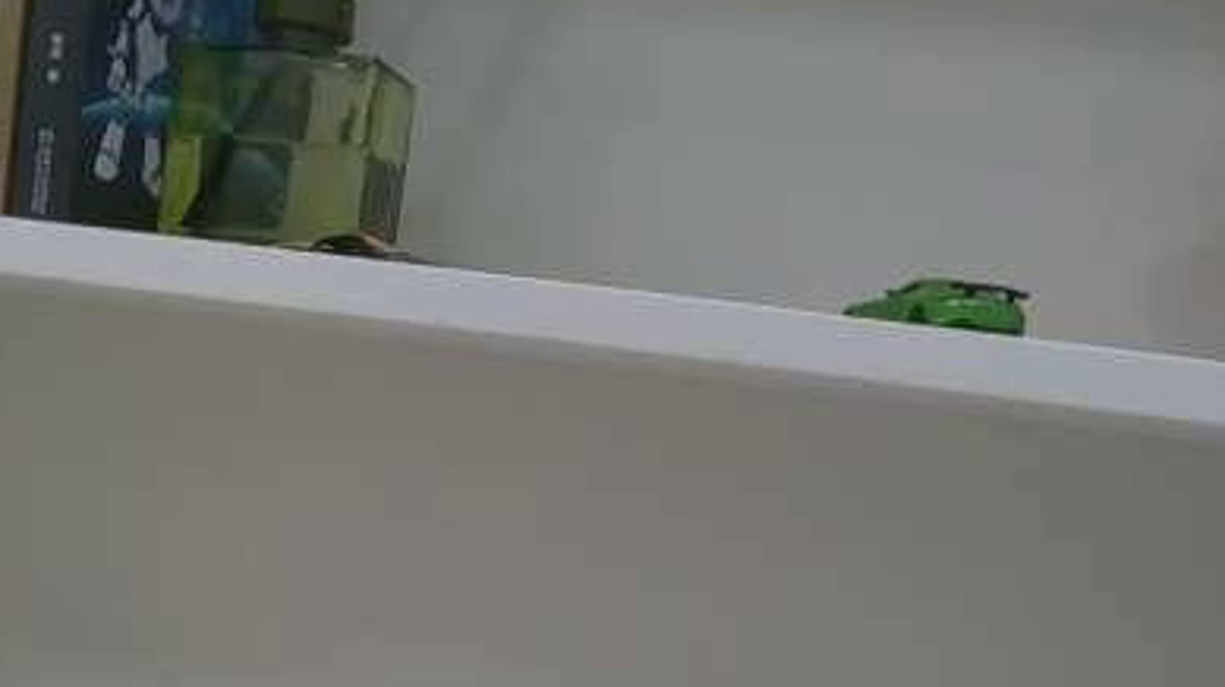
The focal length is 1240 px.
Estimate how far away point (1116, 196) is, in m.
0.57
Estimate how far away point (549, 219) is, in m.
0.61
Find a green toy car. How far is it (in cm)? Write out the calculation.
Location: (936, 297)
Edges: (881, 296), (1028, 312)
Size in pixels = √((1028 − 881)² + (312 − 296)²) = 148 px
True size ≈ 5.1 cm
Depth = focal length × true size / size in pixels = 1240 × 5.1 / 148 = 42.7 cm
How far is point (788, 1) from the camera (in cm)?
58.9
